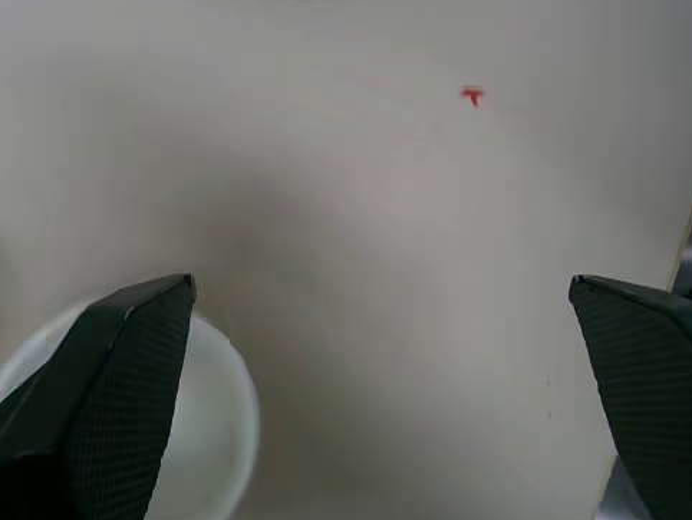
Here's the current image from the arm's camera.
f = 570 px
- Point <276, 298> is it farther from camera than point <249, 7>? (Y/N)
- N
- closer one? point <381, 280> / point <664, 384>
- point <664, 384>
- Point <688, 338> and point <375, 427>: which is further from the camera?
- point <375, 427>
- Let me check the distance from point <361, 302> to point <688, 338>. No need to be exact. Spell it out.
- nineteen centimetres
